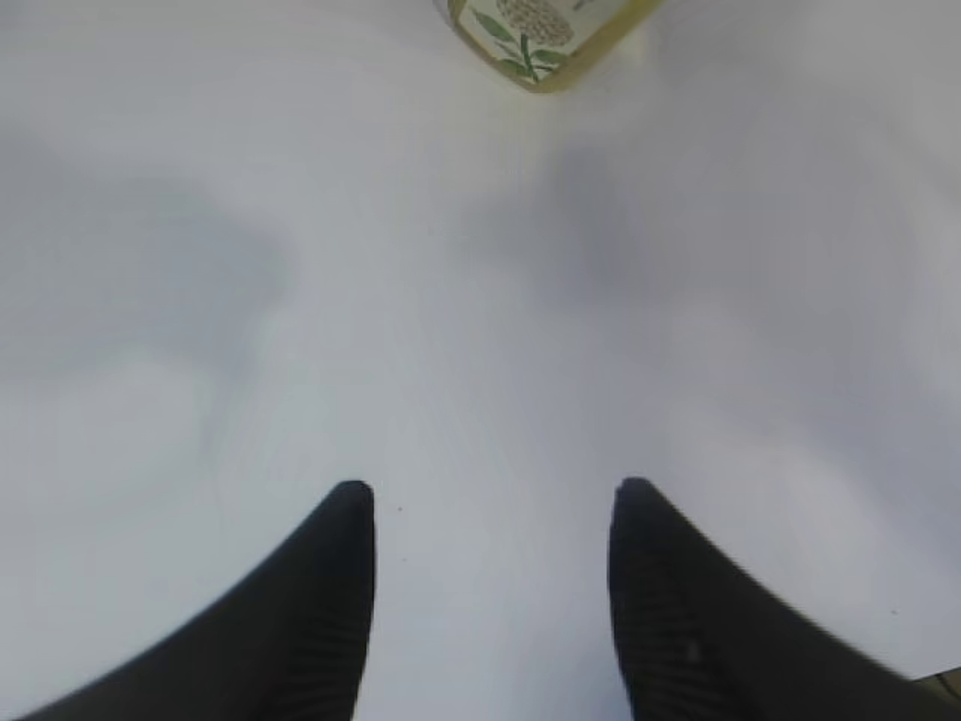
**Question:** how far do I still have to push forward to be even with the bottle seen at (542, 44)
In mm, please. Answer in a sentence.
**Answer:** The forward offset of the bottle seen at (542, 44) from the gripper's fingertips along the approach axis is 138 mm.

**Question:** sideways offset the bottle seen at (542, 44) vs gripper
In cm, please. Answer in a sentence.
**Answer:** The lateral move that lines the hand up with the bottle seen at (542, 44) is 1.5 cm right.

